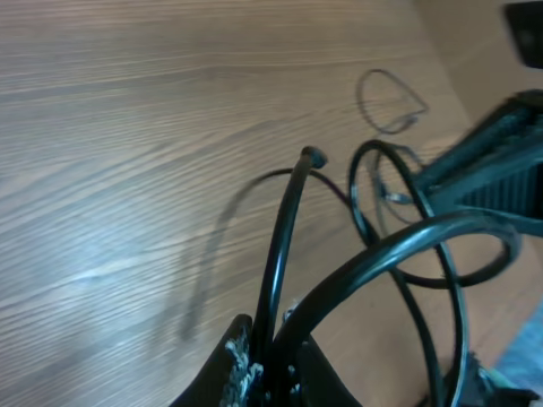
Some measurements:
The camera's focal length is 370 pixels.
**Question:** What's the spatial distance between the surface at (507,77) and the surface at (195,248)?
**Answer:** 31.8 inches.

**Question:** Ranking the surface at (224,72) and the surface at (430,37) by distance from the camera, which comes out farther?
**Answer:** The surface at (430,37).

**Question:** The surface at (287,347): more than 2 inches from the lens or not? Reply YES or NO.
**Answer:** YES.

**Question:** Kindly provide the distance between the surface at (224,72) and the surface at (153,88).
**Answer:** 4.7 inches.

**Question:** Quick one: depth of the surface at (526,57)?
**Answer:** 8.1 inches.

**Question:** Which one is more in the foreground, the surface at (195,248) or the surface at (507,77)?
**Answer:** The surface at (195,248).

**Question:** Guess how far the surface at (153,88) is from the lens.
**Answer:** 19.1 inches.

